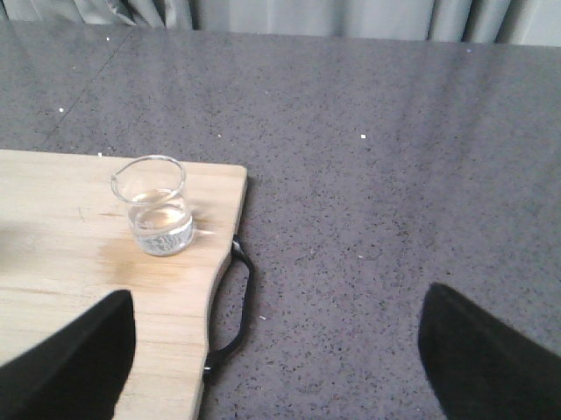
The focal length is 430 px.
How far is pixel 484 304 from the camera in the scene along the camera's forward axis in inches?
12.39

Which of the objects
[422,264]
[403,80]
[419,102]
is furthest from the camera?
[403,80]

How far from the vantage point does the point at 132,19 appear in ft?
2.117

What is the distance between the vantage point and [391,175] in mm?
414

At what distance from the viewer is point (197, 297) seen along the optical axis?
0.965 ft

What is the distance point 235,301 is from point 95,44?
46.9cm

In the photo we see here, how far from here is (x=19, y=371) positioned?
0.246ft

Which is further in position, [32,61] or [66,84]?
[32,61]

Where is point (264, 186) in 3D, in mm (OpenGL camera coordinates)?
(-18, 13, -401)

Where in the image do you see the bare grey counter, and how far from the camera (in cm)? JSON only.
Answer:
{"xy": [394, 175], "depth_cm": 41.4}

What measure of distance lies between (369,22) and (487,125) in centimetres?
25.5

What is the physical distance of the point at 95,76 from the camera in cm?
54.0

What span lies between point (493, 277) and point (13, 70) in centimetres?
59.0

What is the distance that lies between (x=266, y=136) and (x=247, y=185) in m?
0.080

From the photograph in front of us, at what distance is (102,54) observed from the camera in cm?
58.2

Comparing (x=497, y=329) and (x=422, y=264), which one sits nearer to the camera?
(x=497, y=329)

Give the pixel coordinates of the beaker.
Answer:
(154, 206)

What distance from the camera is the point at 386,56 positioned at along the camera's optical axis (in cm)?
58.9

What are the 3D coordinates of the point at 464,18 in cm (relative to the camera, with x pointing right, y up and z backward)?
(25.5, 25.8, -61.3)
